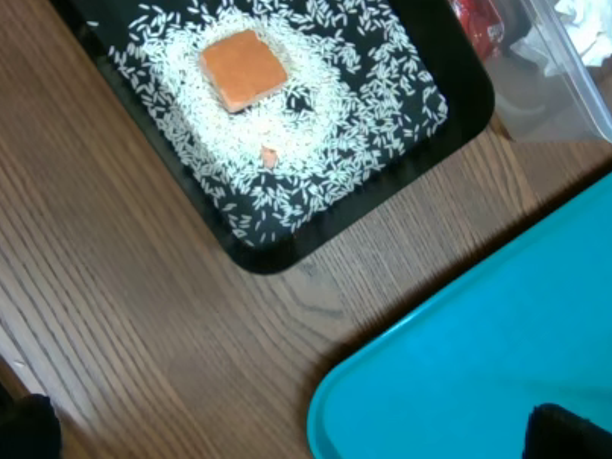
> Determine the distance from the surface at (465, 26) to the surface at (220, 269). (Unit: centimeters) No need to be exact.
21
> Work out whether the surface at (465, 26) or the surface at (570, 164) is the more distant one.
surface at (570, 164)
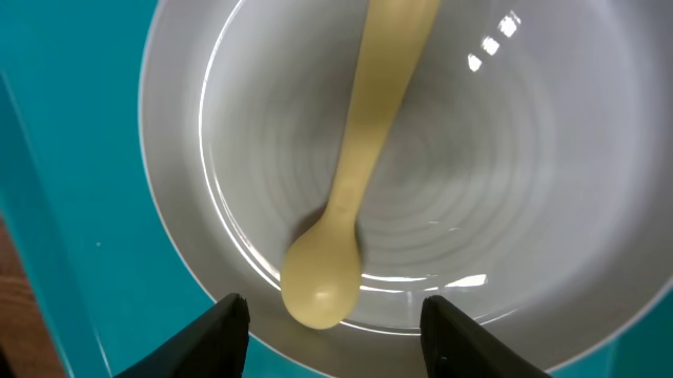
> Determine the distance from the surface at (380, 281) to the surface at (249, 237). (Unit: centimeters) No need to be exact.
6
> Work out whether the surface at (305, 350) or the surface at (404, 124) is the more distant one.
surface at (305, 350)
